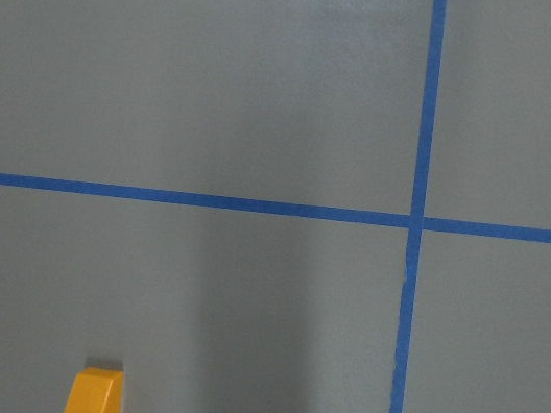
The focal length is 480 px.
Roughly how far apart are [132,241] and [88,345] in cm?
9.5

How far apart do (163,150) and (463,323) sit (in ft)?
0.902

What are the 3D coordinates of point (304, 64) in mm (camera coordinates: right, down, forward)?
(23, -114, 388)

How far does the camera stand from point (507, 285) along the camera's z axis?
36.6 cm

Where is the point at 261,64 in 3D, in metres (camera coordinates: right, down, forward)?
(-0.011, -0.115, 0.392)

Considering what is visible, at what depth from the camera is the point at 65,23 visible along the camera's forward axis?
412mm

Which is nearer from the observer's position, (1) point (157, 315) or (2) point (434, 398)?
(2) point (434, 398)

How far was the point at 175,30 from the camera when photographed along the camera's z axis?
1.315ft

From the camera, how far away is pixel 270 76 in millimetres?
391

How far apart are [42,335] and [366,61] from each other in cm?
35.1

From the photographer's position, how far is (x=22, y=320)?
1.343ft

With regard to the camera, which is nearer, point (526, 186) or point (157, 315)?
point (526, 186)

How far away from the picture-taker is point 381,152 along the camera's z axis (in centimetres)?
37.9

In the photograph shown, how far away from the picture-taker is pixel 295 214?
0.386 meters

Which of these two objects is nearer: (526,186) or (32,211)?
(526,186)

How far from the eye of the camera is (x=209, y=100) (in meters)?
0.396

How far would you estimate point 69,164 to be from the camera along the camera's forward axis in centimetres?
40.9

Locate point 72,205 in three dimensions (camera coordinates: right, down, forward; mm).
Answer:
(-171, 0, 407)

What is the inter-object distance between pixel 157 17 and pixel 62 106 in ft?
0.363

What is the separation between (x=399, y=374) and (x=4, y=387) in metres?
0.330

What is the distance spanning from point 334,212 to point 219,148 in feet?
0.349
